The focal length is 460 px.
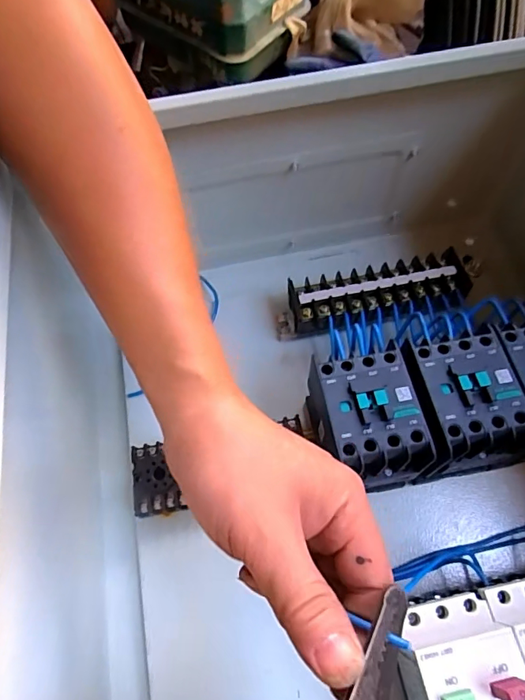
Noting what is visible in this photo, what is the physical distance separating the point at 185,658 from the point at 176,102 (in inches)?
14.05

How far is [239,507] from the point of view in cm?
18.6

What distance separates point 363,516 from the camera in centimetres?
20.3

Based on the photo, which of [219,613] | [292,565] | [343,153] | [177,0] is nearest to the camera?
[292,565]

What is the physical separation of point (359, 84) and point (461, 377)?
0.191 meters

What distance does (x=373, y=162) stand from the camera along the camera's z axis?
1.221 ft

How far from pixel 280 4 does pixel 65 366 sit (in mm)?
578

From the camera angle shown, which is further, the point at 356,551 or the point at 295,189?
the point at 295,189

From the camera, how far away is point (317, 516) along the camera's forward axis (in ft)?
0.653

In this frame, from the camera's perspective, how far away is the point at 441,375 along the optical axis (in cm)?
28.8

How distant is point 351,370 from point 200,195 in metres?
0.188

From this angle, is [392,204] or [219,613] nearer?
[219,613]

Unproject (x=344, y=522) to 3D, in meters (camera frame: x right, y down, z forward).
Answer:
(0.036, 0.075, 0.200)

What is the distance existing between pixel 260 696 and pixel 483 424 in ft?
0.733

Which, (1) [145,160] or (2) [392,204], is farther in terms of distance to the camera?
(2) [392,204]

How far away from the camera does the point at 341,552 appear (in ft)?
0.652

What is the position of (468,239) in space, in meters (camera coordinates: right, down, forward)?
(0.217, -0.117, 0.486)

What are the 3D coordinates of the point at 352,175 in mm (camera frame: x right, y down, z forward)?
(74, -144, 382)

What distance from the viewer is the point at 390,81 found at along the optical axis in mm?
286

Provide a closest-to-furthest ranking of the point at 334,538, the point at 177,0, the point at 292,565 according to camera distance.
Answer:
the point at 292,565 → the point at 334,538 → the point at 177,0

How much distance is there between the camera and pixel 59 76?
19.7 cm

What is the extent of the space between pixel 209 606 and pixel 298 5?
75.5cm

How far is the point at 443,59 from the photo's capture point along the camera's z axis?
28.1 centimetres
